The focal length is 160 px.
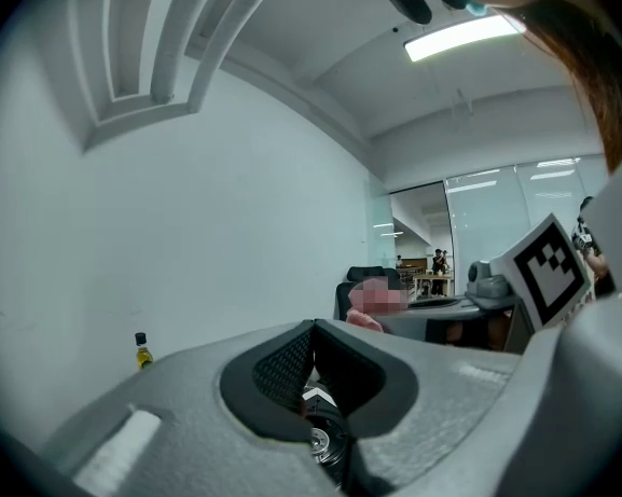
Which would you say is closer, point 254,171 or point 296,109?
point 254,171

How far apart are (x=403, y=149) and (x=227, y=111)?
2895 millimetres

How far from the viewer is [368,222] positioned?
6.622 feet

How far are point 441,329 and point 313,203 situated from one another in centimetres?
131.6

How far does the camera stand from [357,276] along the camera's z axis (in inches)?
59.68

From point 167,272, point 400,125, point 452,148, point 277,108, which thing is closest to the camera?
point 167,272

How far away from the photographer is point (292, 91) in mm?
1442

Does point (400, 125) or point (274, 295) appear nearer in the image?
point (274, 295)

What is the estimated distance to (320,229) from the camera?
1379 millimetres

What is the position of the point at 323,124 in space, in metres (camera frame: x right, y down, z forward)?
(0.165, -1.664, 1.843)

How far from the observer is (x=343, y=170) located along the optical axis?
1.718 meters

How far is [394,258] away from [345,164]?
5.574 ft

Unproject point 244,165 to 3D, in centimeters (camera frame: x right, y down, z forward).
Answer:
(-42.9, -52.5, 92.5)

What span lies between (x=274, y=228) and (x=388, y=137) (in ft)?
10.099

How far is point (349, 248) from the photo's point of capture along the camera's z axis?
1.677m

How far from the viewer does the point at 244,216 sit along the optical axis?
3.028ft

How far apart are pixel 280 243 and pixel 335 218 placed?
0.677m

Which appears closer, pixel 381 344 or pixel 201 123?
pixel 381 344

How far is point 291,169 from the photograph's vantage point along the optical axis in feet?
3.911

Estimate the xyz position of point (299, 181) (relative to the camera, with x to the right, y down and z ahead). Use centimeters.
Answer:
(-9.7, -53.6, 124.0)

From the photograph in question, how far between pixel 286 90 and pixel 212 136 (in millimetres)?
1330

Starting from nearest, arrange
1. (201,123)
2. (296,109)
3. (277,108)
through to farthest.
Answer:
(201,123)
(277,108)
(296,109)

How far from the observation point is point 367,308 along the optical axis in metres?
0.162
